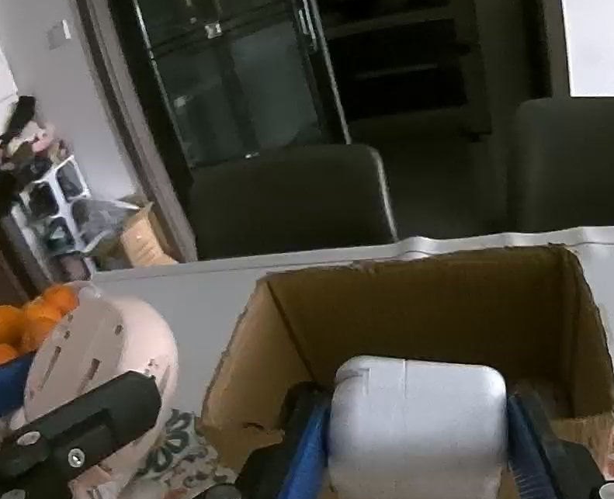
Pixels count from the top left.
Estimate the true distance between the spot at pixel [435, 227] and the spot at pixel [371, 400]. They're about 191.2 centimetres apart.
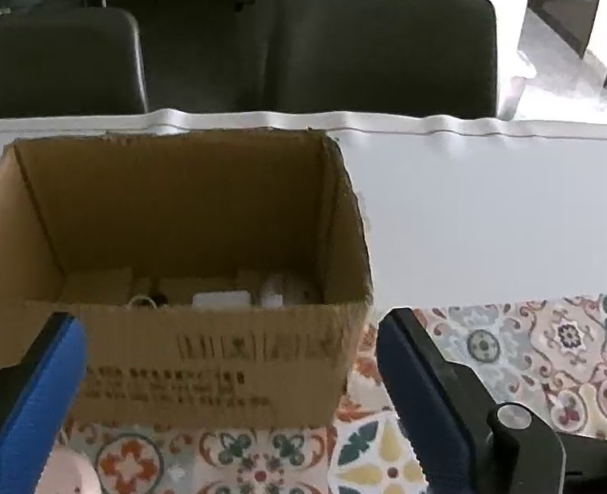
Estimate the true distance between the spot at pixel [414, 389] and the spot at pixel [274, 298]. They're about 27.3 centimetres apart.
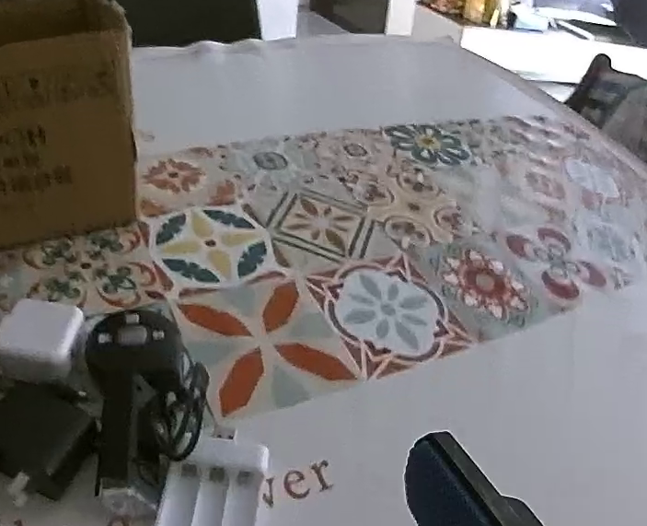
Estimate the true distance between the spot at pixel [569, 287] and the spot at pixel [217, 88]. They're about 43.1 centimetres apart.
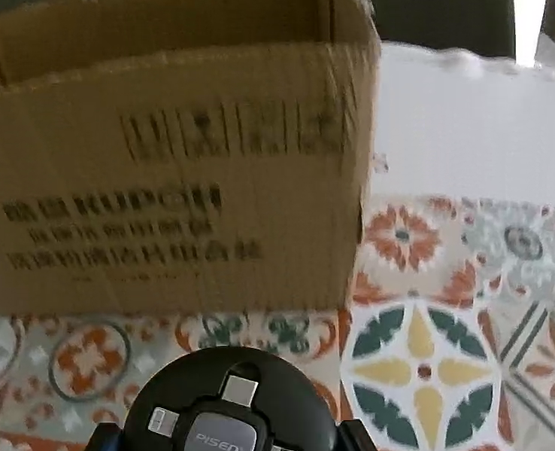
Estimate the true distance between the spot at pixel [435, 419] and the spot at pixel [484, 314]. They're about 7.6 centimetres apart.
